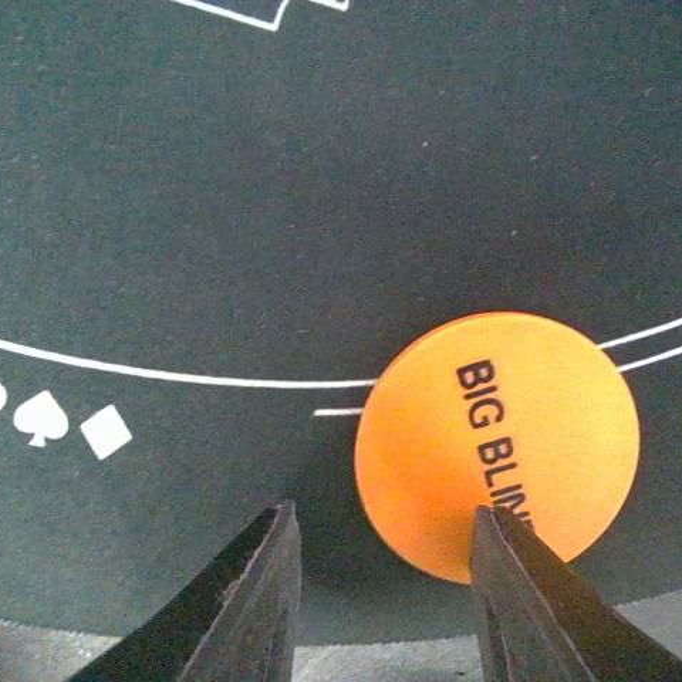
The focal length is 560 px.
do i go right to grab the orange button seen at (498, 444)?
Yes

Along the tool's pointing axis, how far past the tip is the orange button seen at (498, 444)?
5 mm

